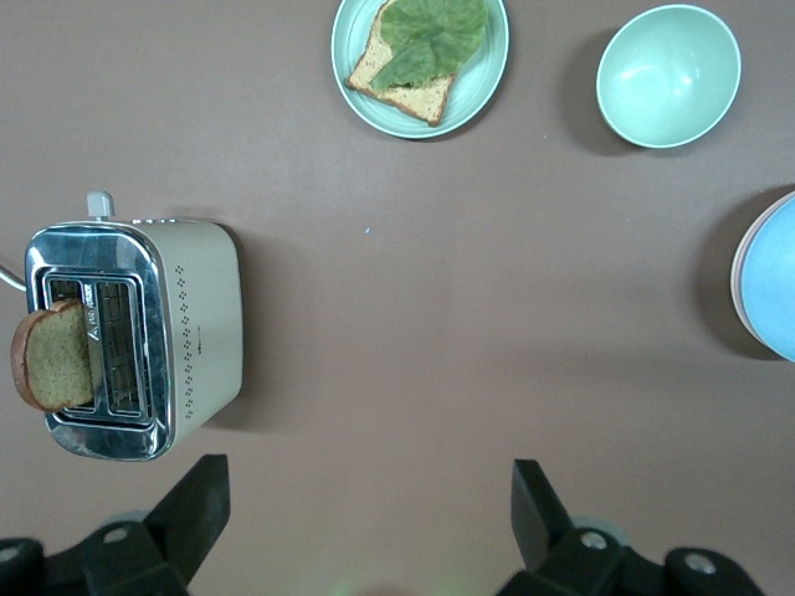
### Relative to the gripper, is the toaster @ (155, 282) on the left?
yes

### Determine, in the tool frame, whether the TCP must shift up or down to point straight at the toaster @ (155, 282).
up

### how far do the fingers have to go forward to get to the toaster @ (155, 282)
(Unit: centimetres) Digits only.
30.0

